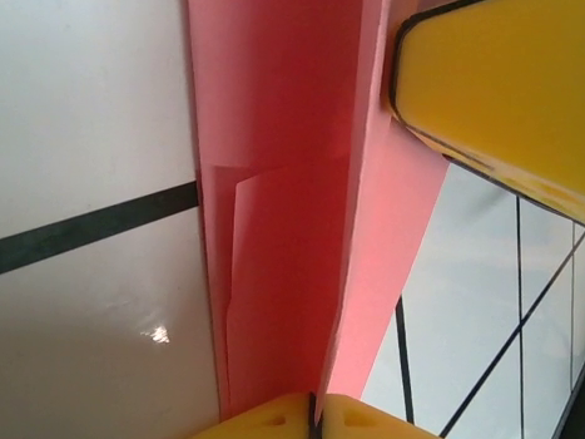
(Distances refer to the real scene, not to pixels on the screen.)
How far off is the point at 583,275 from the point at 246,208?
1.003 feet

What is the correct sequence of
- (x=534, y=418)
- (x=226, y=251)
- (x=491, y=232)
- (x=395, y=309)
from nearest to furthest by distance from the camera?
(x=226, y=251) < (x=395, y=309) < (x=491, y=232) < (x=534, y=418)

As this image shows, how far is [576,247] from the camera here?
29.3cm

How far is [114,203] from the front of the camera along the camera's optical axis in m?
0.069

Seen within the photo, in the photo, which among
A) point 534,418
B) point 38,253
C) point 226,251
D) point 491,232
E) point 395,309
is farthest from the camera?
point 534,418

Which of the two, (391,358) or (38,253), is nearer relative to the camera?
(38,253)

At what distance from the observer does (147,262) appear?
0.073m

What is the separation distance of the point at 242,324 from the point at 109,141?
38 mm

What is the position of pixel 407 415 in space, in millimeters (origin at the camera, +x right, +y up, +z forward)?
(33, -56, 138)

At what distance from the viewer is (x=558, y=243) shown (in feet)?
0.842

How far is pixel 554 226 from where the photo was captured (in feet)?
0.818

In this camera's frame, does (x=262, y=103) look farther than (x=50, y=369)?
Yes

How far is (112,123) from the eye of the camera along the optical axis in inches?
2.68

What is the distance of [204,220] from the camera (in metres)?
0.080

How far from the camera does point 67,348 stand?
65 mm

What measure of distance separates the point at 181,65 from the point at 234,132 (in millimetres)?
13

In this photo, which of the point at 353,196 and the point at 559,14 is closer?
the point at 559,14

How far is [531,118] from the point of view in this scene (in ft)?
0.228

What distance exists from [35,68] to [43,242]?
2.1 centimetres

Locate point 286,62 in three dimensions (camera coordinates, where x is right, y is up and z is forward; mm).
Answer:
(-1, 27, 87)

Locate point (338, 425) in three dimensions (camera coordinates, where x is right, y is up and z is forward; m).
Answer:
(0.007, -0.033, 0.077)

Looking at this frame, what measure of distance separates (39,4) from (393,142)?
0.071 m

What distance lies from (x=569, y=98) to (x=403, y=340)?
84 mm
